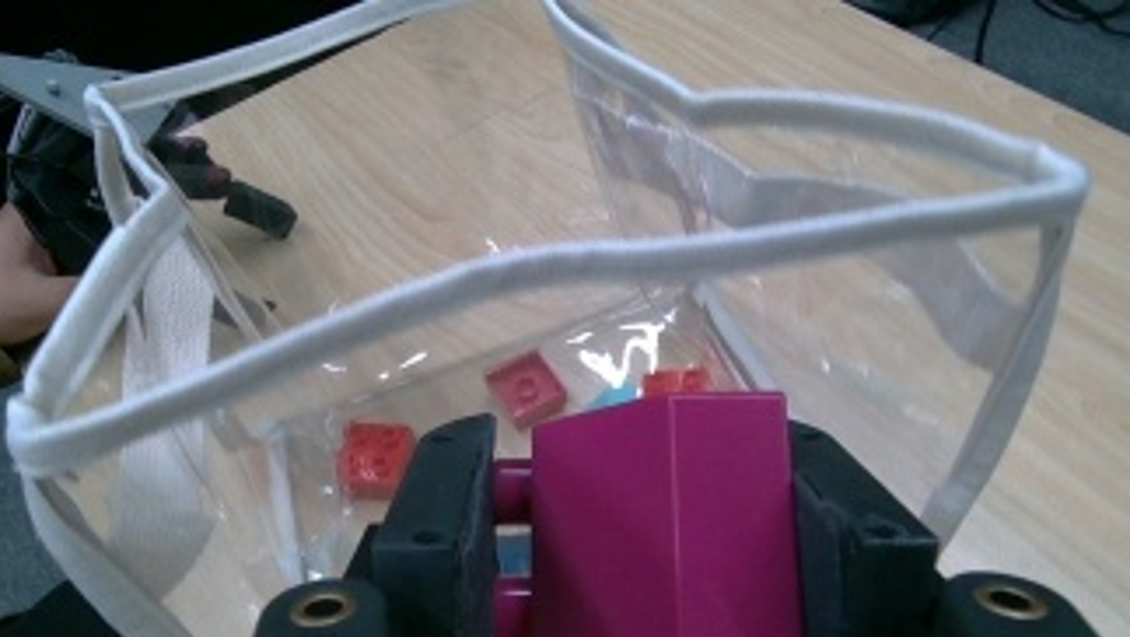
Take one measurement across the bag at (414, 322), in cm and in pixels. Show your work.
Actual size: about 22.0 cm
Edges: (13, 408), (1087, 180)
Apparent size = sqrt((1087 - 13)^2 + (408 - 180)^2) = 1098 px
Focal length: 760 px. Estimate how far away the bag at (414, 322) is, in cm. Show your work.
Depth = focal length * actual size / apparent size = 760 * 22.0 / 1098 = 15.2 cm
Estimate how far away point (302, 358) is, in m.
0.153
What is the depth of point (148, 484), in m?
0.180
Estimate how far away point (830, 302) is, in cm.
40.3
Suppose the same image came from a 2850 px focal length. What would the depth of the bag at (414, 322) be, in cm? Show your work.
Depth = focal length * actual size / apparent size = 2850 * 22.0 / 1098 = 57.1 cm
